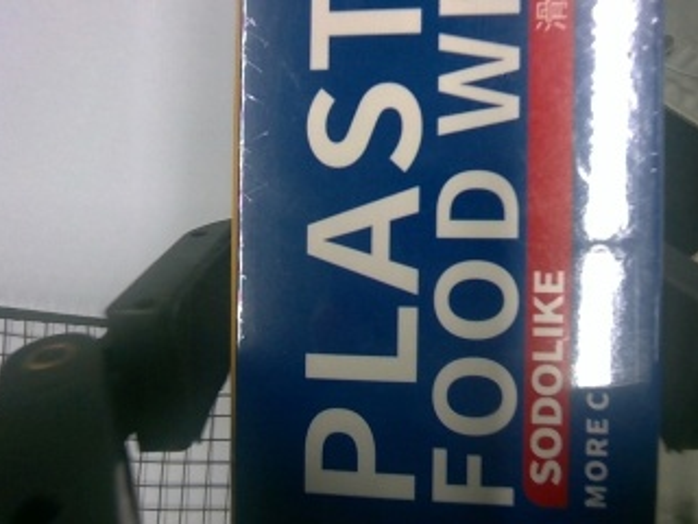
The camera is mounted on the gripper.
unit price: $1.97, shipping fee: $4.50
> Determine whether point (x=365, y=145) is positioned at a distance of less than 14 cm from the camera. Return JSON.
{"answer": true}
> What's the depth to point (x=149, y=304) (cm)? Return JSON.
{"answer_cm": 7.6}
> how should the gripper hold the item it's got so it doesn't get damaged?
gently, without crushing the sides
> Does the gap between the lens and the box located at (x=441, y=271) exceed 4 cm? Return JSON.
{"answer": true}
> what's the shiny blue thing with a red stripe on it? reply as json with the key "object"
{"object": "box of plastic food wrap"}
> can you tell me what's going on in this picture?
a printed package with big sideways lettering is up close between dark gripper fingers, with a pale surface and some wire mesh behind it.
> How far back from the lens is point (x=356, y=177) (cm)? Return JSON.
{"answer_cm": 7.3}
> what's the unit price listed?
$1.97
